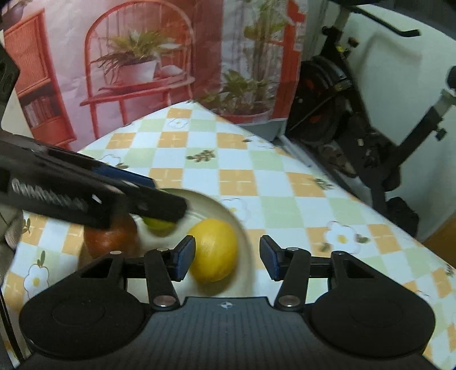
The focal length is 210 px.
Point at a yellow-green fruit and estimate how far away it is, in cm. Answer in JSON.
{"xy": [216, 256], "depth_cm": 17.3}
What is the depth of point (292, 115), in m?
1.102
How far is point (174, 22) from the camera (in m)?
0.551
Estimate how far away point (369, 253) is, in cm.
22.9
